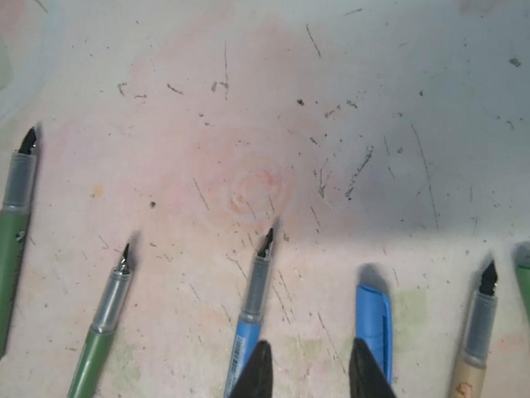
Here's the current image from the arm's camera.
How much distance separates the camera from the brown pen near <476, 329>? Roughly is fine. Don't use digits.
one hundred forty-two millimetres
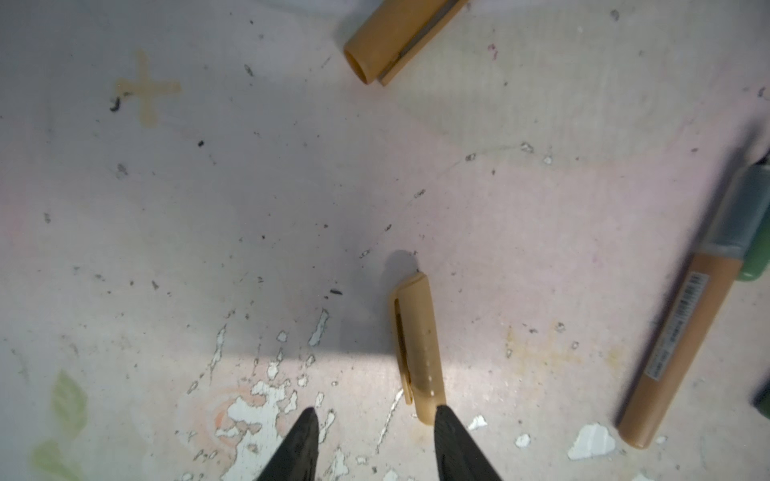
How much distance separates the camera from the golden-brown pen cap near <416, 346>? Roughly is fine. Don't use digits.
one hundred four millimetres
